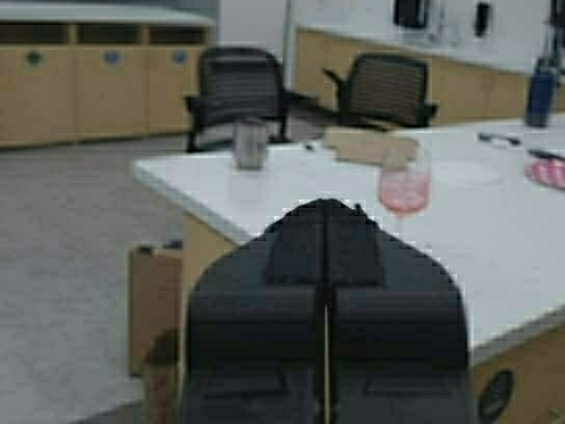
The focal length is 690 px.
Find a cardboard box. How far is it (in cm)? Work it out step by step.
Location: (156, 267)
Endpoints: (129, 310), (179, 310)
Apparent size = 179 - 129 = 50 px
Actual size ≈ 14.9 cm
Distance = focal length × actual size / apparent size = 690 × 14.9 / 50 = 205.6 cm
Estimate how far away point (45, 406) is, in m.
1.926
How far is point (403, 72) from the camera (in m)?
2.958
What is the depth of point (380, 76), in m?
3.007
